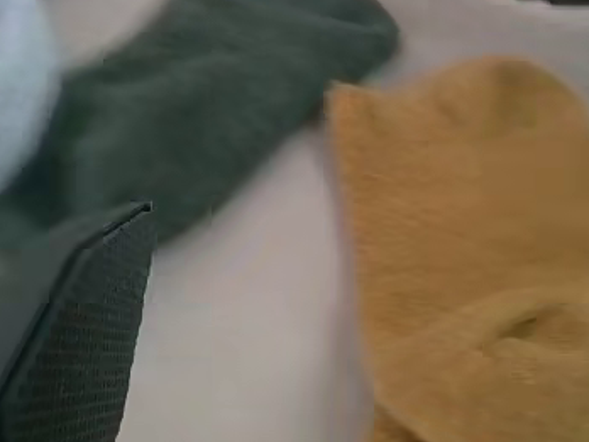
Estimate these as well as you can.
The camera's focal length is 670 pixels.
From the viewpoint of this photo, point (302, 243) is 8.1 inches away.
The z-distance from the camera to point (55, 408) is 2.7 inches.
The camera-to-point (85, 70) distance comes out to 8.7 inches.
